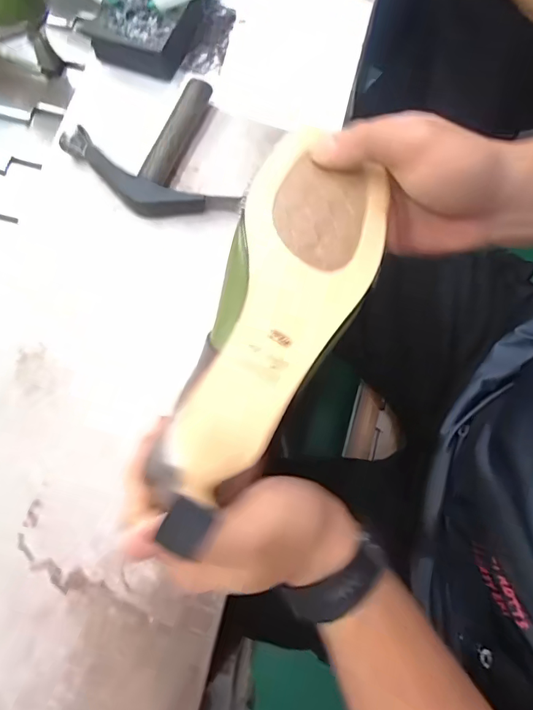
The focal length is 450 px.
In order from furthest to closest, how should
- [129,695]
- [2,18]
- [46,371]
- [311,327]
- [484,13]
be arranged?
1. [484,13]
2. [2,18]
3. [46,371]
4. [129,695]
5. [311,327]

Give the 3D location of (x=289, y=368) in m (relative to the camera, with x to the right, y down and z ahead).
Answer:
(0.011, 0.006, 0.233)

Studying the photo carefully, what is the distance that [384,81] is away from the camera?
0.658 m

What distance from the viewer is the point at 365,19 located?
436 millimetres

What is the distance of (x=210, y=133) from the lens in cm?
39.3

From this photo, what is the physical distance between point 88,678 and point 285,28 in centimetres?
57.6

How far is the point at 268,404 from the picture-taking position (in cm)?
23.0

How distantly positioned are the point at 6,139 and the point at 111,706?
510mm

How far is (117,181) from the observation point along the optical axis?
36.2cm

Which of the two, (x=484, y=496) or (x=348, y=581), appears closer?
(x=348, y=581)

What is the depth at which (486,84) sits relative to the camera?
635 mm

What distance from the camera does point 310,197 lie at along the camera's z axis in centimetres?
25.2

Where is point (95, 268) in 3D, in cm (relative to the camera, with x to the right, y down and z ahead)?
(-14.6, -7.6, 37.4)

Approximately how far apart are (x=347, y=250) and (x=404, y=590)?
0.211 m

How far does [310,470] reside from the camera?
1.799ft

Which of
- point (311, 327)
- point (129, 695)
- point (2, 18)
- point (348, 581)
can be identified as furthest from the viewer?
point (2, 18)

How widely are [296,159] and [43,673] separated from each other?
37.0 centimetres

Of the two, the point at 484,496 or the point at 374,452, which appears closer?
the point at 484,496

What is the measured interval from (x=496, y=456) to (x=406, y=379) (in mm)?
196

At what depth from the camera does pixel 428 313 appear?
0.518m

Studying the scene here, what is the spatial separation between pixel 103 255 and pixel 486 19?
583 mm

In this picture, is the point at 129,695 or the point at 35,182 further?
the point at 35,182

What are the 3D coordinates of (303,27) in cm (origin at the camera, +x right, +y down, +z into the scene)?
(3.8, -33.8, 43.5)
